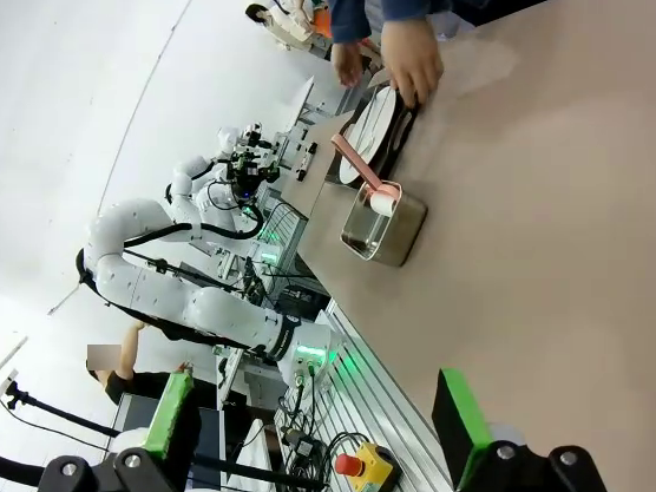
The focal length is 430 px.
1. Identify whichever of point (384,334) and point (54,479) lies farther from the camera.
point (384,334)
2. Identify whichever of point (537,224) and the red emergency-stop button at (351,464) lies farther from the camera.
the red emergency-stop button at (351,464)
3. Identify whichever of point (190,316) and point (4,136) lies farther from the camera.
point (4,136)
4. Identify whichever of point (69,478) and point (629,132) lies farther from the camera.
point (629,132)
